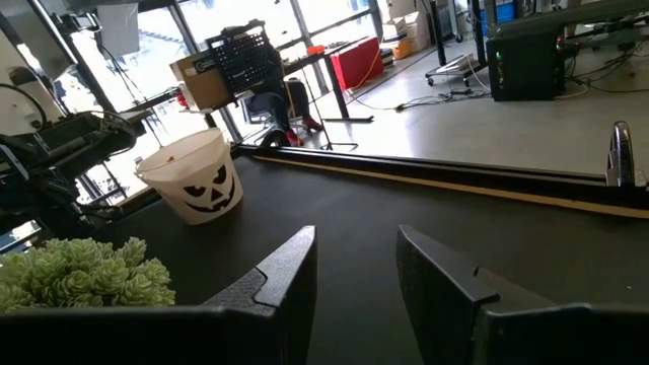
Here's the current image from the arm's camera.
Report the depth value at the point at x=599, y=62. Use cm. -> Close to 263.1 cm.
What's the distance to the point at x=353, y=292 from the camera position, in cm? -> Estimated at 30.4 cm.
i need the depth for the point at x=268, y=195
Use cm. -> Approximately 55.0 cm.
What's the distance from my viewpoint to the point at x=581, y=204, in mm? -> I'd estimate 303 mm.
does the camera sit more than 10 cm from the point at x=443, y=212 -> yes
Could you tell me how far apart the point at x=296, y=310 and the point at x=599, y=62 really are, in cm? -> My estimate is 350.8 cm.
